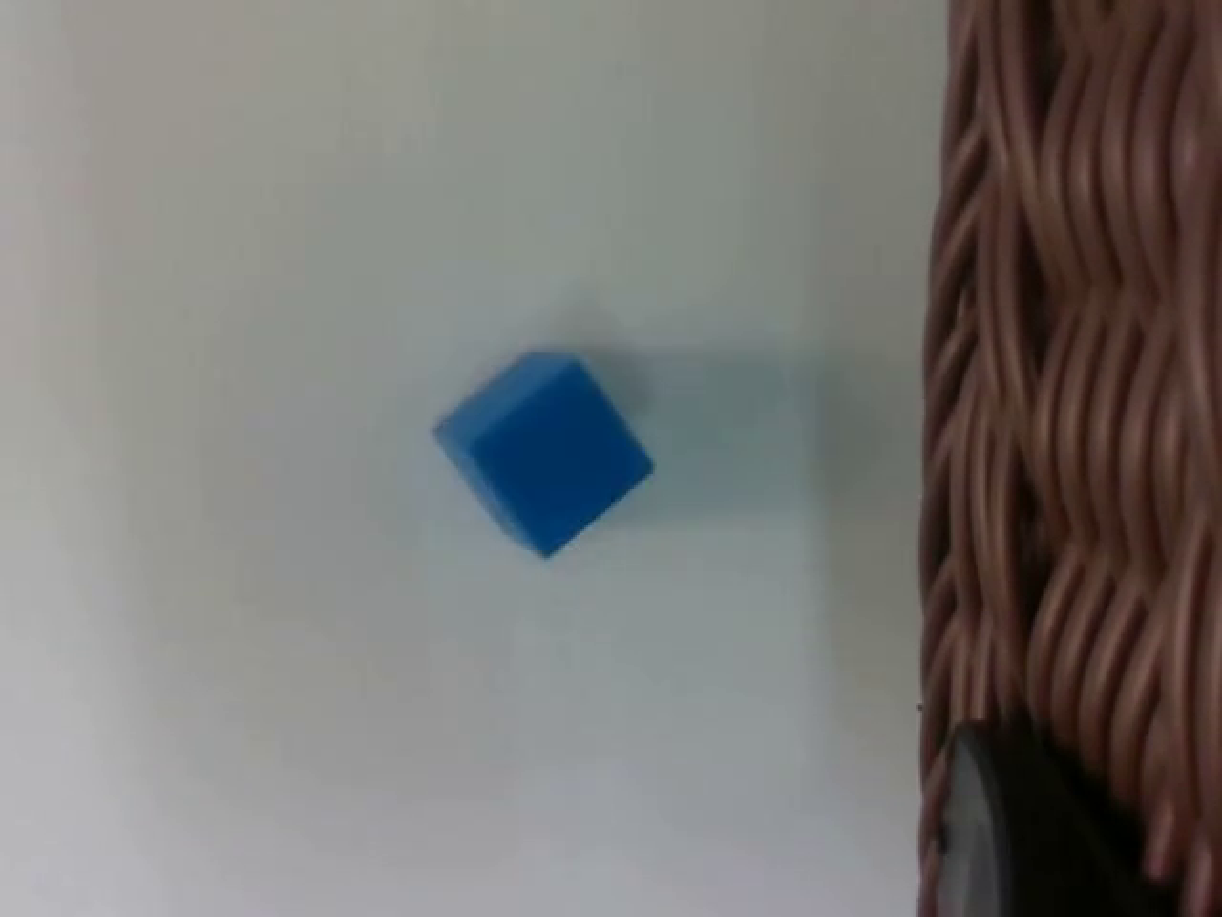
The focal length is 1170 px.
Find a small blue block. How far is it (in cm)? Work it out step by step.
Pixel: (541, 444)
Edges: (491, 380), (596, 516)
Apparent span = sqrt((596 - 491)**2 + (516 - 380)**2) = 172 px
Actual span ~ 3.7 cm
Distance from the camera = focal length * actual span / apparent span = 1170 * 3.7 / 172 = 25.2 cm
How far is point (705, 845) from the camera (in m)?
0.289
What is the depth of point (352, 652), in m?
0.251
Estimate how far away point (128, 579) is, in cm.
23.3
